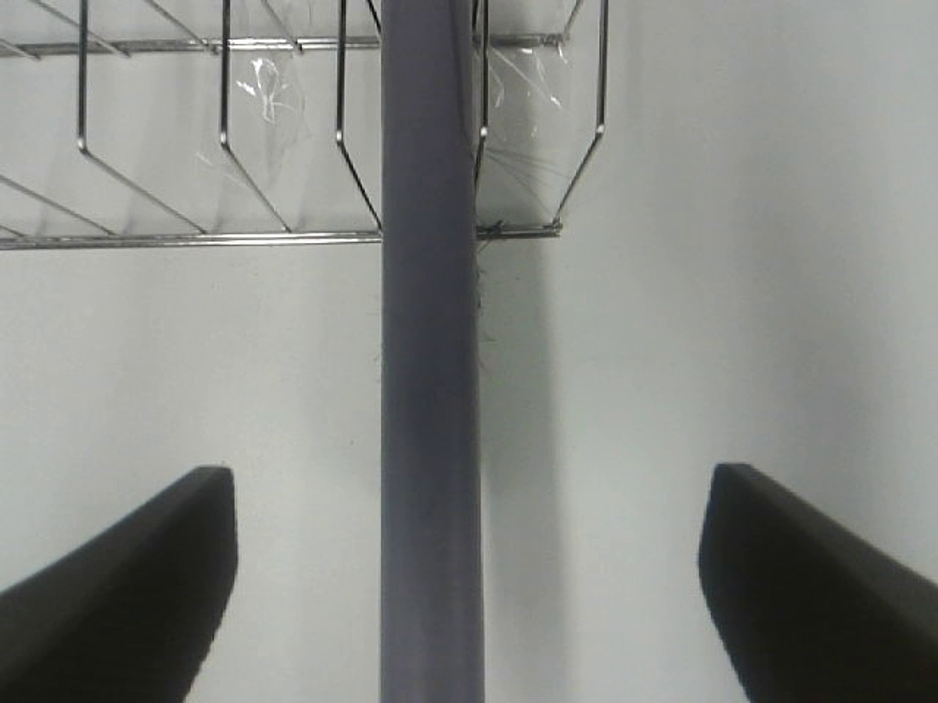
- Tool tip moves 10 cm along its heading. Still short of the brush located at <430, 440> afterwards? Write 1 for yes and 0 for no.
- 0
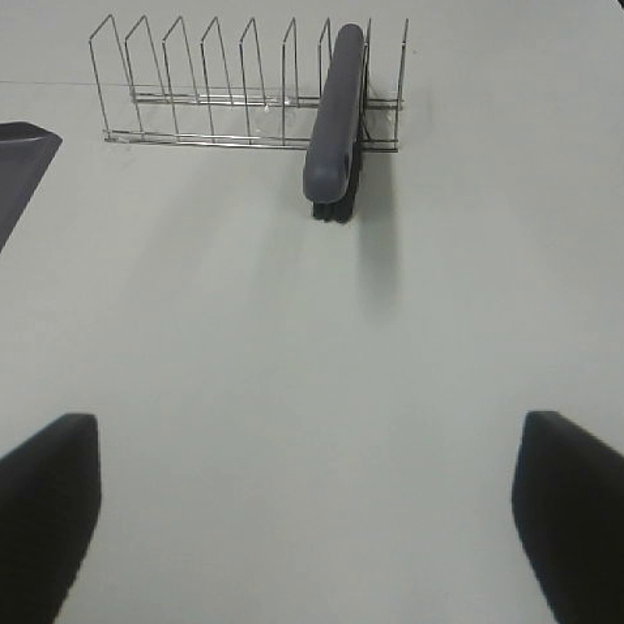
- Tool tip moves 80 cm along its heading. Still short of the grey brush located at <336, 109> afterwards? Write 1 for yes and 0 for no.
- 0
